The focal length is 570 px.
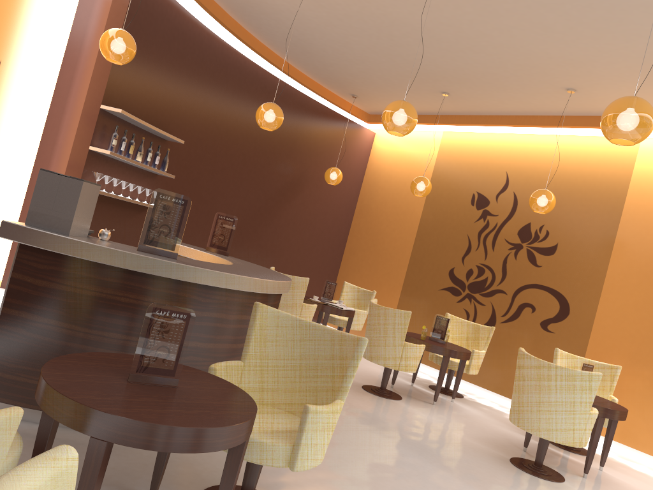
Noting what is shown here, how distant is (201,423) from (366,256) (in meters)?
8.21

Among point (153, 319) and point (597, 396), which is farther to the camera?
point (597, 396)

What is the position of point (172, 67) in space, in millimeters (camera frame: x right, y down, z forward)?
(-1870, -2157, 6868)

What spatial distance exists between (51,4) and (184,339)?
5054mm

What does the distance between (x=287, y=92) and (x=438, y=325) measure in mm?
4363

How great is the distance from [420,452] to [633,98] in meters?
3.09

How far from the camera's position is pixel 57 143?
6705 millimetres

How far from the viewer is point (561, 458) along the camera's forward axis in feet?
18.8

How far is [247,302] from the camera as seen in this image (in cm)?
396

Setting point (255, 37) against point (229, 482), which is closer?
point (229, 482)

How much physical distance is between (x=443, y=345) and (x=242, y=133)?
417cm

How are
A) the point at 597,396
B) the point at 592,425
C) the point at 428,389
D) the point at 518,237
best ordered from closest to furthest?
1. the point at 592,425
2. the point at 597,396
3. the point at 428,389
4. the point at 518,237

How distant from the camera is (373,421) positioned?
5.23m

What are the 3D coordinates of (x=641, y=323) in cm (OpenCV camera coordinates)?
(382, 96, 686)

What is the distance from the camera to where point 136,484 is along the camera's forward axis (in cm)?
289

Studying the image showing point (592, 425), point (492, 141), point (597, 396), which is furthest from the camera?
point (492, 141)

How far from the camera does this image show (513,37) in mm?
5763

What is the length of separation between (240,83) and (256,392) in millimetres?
5845

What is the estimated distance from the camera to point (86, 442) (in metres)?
3.21

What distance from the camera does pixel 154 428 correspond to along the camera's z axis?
6.32ft

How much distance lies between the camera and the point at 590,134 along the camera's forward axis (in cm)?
769

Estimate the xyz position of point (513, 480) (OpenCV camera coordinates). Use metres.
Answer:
(1.52, 1.91, 4.60)

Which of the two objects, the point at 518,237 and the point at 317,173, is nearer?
the point at 518,237
